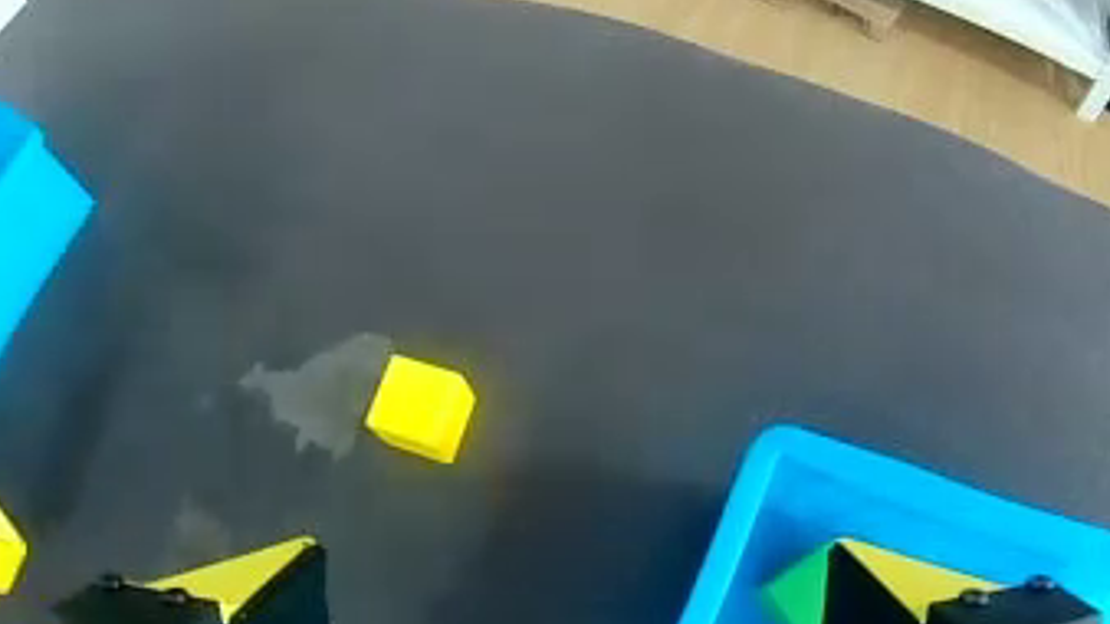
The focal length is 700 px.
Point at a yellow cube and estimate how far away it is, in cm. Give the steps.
Position in the image: (421, 412)
Edges: (374, 392), (465, 422)
Span in pixels = √((465 - 374)² + (422 - 392)²) = 96 px
Physical span ≈ 3.7 cm
Depth = focal length × physical span / span in pixels = 700 × 3.7 / 96 = 27.0 cm
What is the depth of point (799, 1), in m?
1.38
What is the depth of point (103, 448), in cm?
27.9
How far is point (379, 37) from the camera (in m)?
0.39
